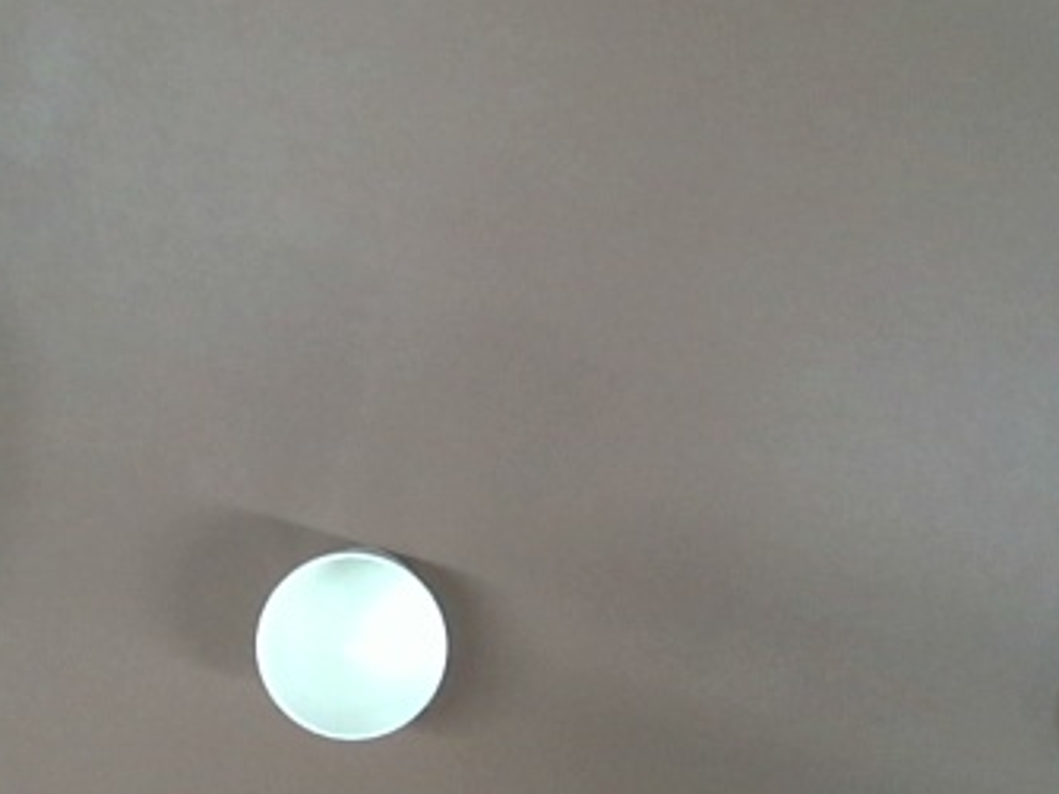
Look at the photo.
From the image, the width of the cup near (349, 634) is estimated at 0.077 m.
